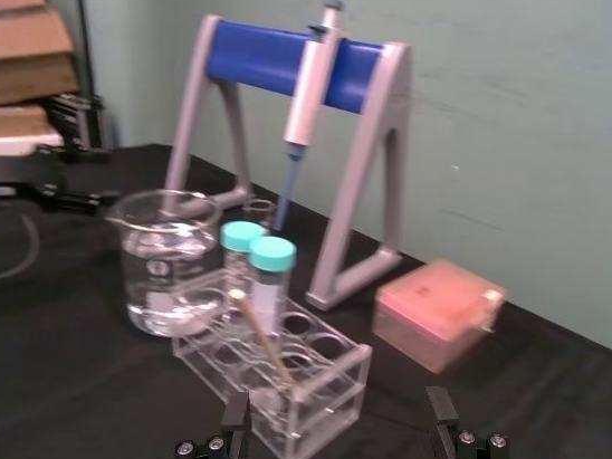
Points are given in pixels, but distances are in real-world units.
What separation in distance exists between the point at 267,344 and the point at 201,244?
0.571 ft

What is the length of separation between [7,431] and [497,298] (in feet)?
1.44

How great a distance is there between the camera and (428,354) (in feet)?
1.33

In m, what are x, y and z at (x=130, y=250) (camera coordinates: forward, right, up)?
(0.381, -0.152, -0.019)

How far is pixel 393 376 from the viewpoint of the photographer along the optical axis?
0.40 meters

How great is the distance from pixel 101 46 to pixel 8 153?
0.51 m

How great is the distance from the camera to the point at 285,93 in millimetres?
507

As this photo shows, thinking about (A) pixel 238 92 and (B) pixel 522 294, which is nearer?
(A) pixel 238 92

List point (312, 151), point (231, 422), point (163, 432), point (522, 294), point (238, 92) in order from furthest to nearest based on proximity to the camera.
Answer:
point (312, 151) > point (522, 294) > point (238, 92) > point (163, 432) > point (231, 422)

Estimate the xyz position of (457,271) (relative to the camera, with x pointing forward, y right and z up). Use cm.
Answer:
(48.2, 16.7, -4.7)

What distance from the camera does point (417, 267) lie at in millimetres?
591

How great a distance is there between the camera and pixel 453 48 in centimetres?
77.5

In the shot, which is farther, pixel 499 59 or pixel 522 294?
pixel 522 294

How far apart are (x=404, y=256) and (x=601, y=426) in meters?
0.31

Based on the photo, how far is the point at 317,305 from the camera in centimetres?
48.3

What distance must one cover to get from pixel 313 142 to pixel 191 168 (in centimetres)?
32.2

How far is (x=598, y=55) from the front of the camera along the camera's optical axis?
0.64 metres

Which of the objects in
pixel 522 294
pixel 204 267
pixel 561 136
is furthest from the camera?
pixel 522 294

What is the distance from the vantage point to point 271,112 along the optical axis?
1.13 metres

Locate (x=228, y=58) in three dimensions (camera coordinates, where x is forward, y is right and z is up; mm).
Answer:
(562, -97, 214)

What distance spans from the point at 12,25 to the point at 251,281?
1.71 meters

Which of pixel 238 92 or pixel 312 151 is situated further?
pixel 312 151

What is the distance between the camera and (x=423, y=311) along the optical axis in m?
0.41
